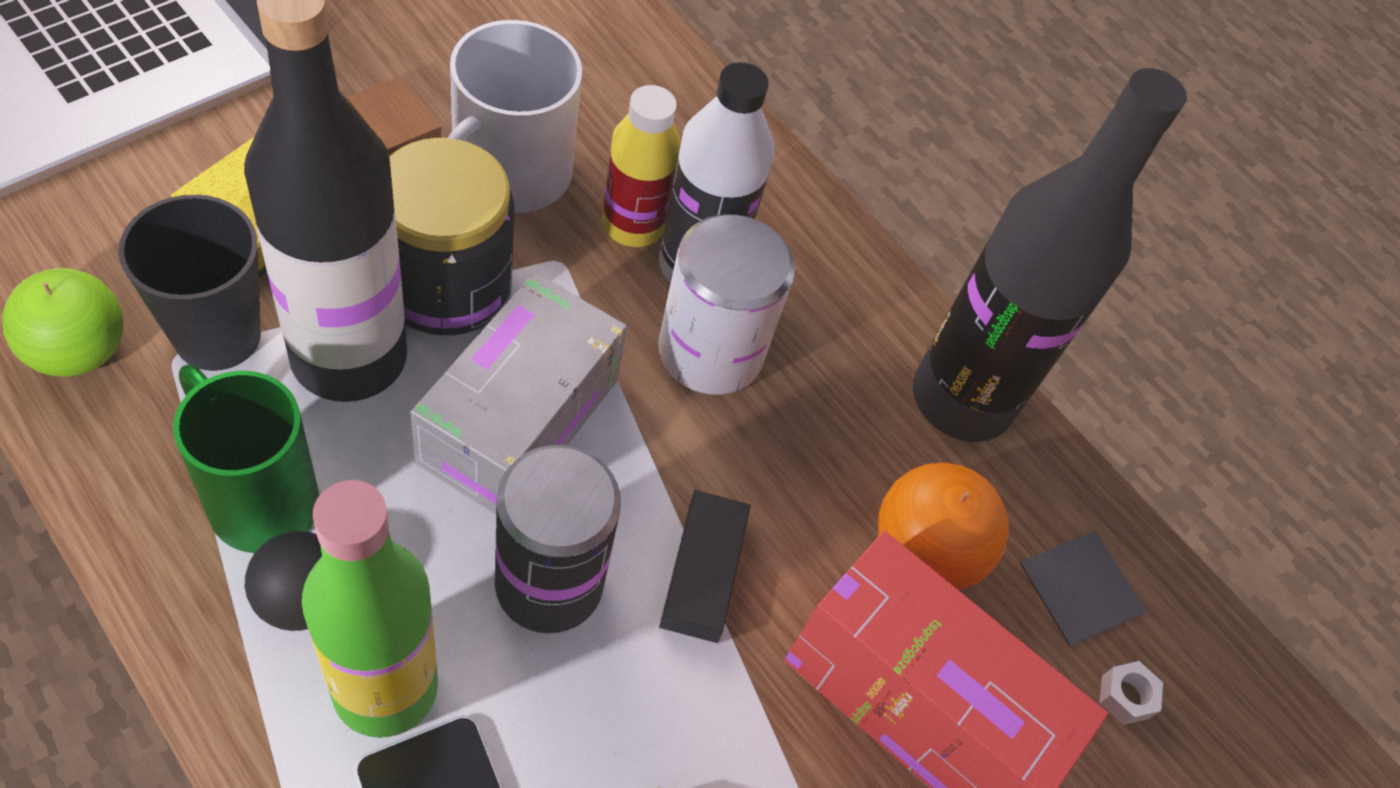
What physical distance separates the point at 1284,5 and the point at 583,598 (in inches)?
99.82

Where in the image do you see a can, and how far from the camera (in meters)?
(554, 537), 0.659 meters

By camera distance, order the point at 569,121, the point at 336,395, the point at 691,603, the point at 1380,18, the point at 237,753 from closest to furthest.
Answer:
1. the point at 237,753
2. the point at 691,603
3. the point at 336,395
4. the point at 569,121
5. the point at 1380,18

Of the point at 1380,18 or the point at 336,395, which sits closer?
the point at 336,395

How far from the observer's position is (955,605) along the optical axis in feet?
2.316

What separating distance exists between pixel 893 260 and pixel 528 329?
304 millimetres

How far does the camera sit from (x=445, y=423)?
745 mm

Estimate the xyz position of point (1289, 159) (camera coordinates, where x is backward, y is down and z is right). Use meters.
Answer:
(-2.441, -0.452, 1.136)

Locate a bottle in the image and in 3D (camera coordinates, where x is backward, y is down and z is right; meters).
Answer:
[369, 615], at (-0.580, 0.101, -0.151)

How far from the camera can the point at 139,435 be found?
0.786 meters

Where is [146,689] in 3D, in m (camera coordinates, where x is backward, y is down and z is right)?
(-0.708, 0.165, -0.309)

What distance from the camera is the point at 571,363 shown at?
0.779 m

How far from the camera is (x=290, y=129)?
632mm

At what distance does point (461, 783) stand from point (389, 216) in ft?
1.038

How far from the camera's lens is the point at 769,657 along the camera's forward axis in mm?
772

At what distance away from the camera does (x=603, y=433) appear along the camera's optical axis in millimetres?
835

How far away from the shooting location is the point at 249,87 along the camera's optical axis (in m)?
0.934

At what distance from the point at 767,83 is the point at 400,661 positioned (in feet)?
1.306

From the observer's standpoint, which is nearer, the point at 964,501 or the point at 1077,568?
the point at 964,501
